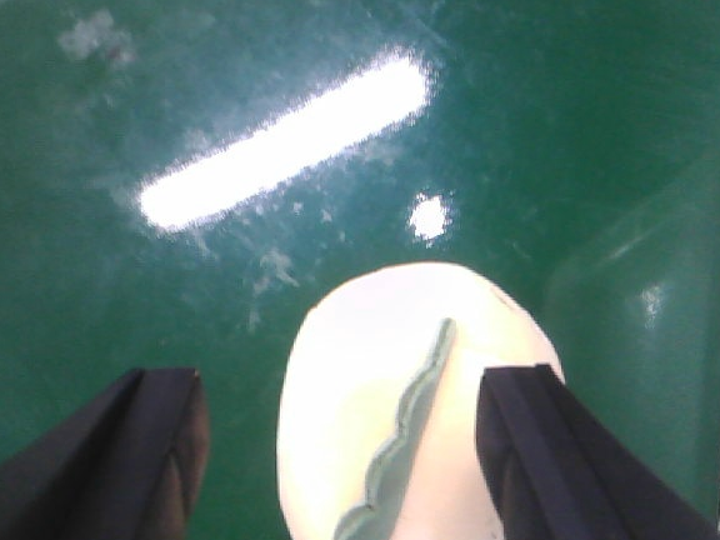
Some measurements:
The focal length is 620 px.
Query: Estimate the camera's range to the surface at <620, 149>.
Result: The distance from the camera to the surface at <620, 149> is 244 mm.
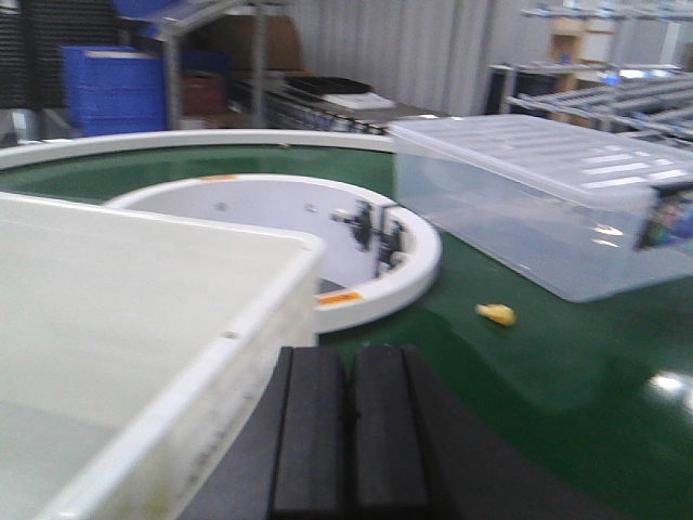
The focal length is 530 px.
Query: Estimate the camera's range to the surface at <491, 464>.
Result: The distance from the camera to the surface at <491, 464> is 83 mm.
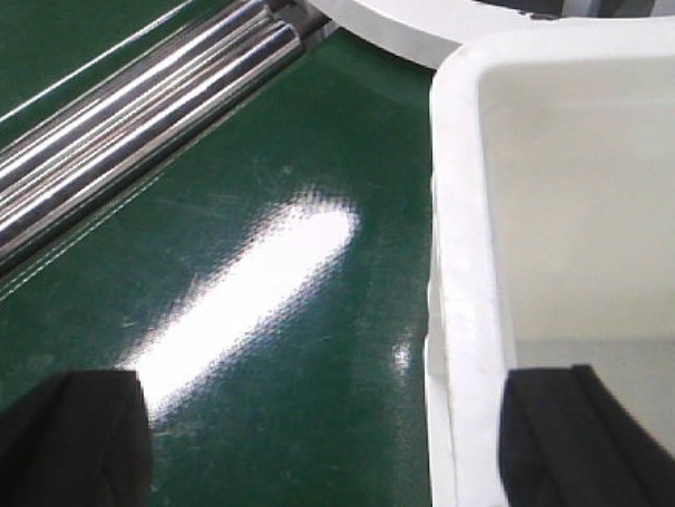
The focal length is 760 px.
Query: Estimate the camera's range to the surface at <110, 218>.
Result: The distance from the camera to the surface at <110, 218> is 494 mm.
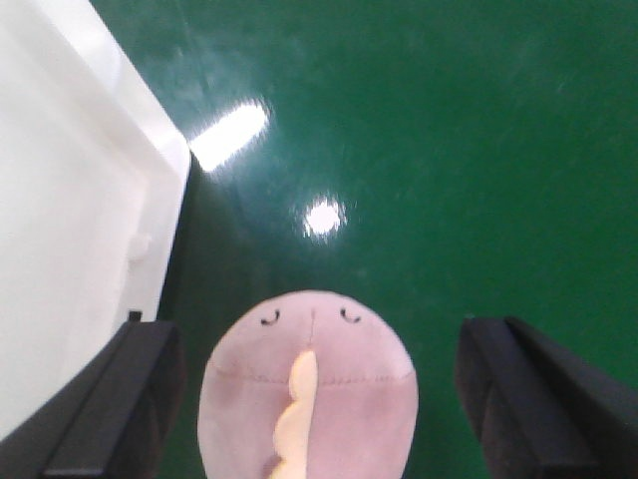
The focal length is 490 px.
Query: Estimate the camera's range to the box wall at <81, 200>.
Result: The distance from the camera to the box wall at <81, 200> is 209 mm.
